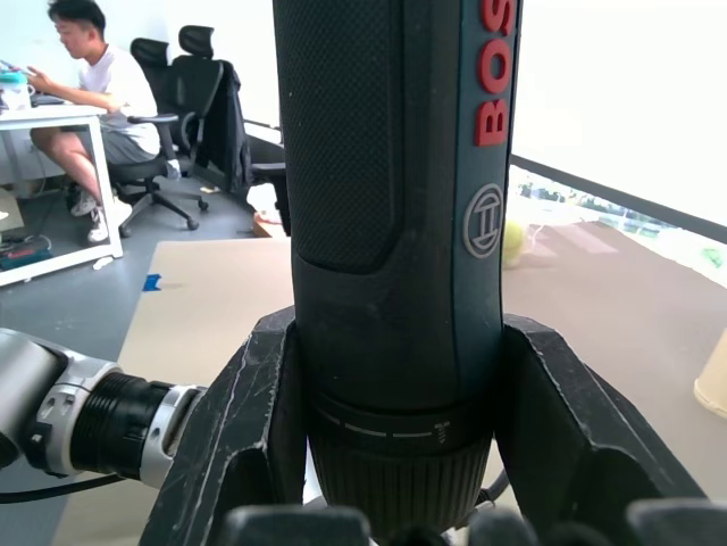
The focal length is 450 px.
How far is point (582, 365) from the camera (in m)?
0.068
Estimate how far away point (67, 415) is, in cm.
24.3
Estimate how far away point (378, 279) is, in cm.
6.5
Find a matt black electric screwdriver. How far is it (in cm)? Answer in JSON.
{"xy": [398, 88], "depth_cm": 5.7}
